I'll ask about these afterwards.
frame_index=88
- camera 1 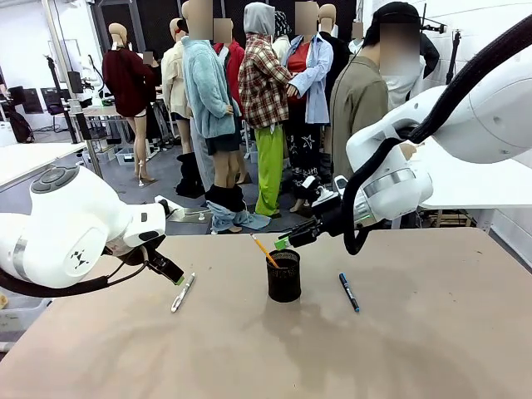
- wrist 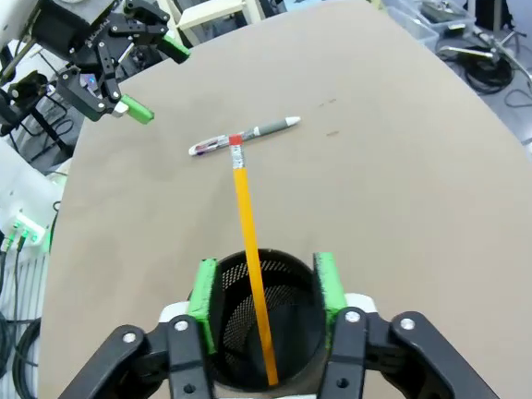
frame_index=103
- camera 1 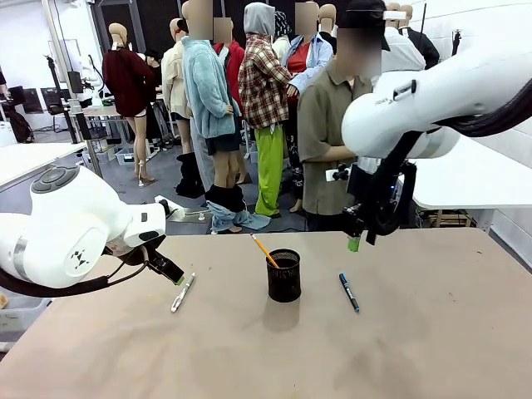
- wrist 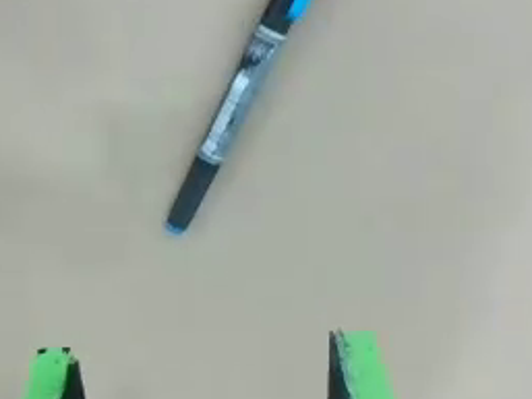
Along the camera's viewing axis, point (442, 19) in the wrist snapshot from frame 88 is 1.733 m out.
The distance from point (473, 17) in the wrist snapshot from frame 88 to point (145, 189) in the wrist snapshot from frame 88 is 2.309 m.
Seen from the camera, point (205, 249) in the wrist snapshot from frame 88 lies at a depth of 0.322 m.
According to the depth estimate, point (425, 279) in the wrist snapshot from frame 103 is 0.304 m from the camera.
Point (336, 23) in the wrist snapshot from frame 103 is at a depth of 0.269 m.
